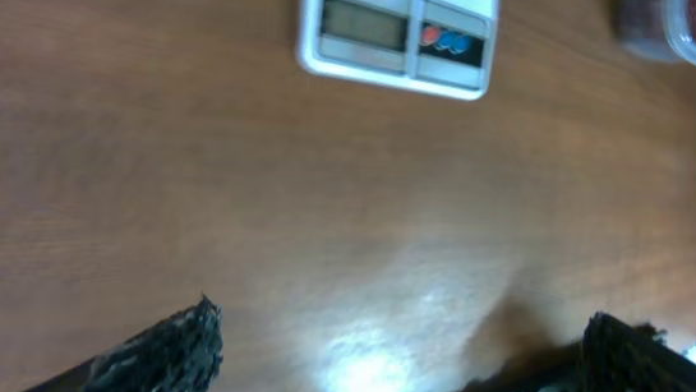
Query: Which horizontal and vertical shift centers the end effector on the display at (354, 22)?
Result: 3.4 cm left and 5.1 cm up.
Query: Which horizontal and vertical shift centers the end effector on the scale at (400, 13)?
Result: 0.5 cm left and 5.5 cm up.
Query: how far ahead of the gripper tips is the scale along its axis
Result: 22.9 cm.
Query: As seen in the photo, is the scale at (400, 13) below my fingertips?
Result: No.
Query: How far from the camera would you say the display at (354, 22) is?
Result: 26.0 cm.
